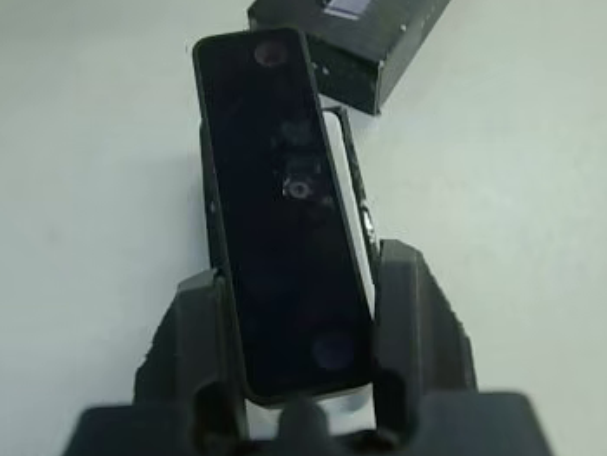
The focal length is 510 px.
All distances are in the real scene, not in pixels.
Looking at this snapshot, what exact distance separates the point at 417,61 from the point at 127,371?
0.527ft

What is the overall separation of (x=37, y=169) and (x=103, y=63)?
53 millimetres

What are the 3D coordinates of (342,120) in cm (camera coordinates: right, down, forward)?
(1.3, -3.5, 17.4)

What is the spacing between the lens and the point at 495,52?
21.6cm

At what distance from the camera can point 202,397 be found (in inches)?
2.92

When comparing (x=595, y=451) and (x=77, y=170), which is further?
(x=77, y=170)

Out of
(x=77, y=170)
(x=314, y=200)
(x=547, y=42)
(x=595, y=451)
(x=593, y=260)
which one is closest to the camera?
(x=314, y=200)

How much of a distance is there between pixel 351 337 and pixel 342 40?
4.70 inches

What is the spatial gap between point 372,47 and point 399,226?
0.062m

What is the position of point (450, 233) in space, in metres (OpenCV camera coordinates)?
(0.051, 0.002, 0.178)

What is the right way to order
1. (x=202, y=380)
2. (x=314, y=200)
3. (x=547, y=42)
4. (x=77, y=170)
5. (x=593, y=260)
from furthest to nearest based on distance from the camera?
1. (x=547, y=42)
2. (x=77, y=170)
3. (x=593, y=260)
4. (x=314, y=200)
5. (x=202, y=380)

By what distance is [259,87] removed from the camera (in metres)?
0.127

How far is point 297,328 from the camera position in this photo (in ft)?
0.341

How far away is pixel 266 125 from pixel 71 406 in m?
0.105

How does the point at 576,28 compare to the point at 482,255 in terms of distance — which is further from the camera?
the point at 576,28

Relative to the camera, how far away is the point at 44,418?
153 millimetres

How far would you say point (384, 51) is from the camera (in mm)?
183

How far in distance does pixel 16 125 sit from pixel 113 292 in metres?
0.083

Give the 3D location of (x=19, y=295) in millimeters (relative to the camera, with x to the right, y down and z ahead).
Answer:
(-94, 23, 172)

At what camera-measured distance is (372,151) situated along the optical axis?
194 millimetres

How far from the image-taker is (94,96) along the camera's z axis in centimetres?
21.1

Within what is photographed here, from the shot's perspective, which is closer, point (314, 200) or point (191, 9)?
point (314, 200)

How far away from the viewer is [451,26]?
22.3cm
